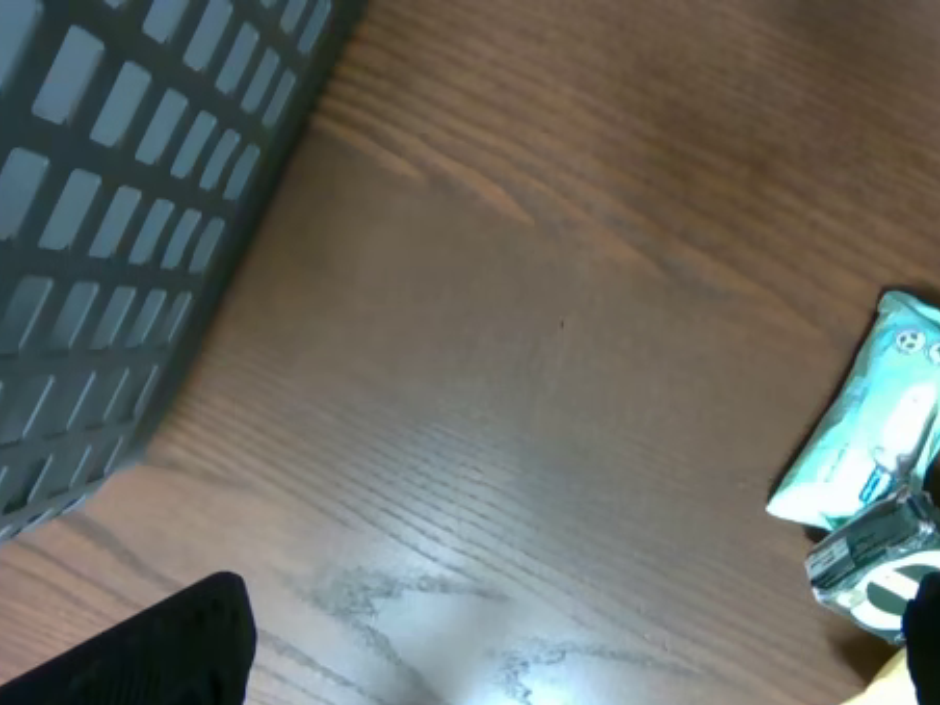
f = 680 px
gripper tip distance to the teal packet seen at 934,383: 11 inches
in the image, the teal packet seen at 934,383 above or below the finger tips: above
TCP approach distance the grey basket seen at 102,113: 6 inches
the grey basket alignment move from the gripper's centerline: left by 5 inches, up by 2 inches
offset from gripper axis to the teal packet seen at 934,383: right by 7 inches, down by 3 inches
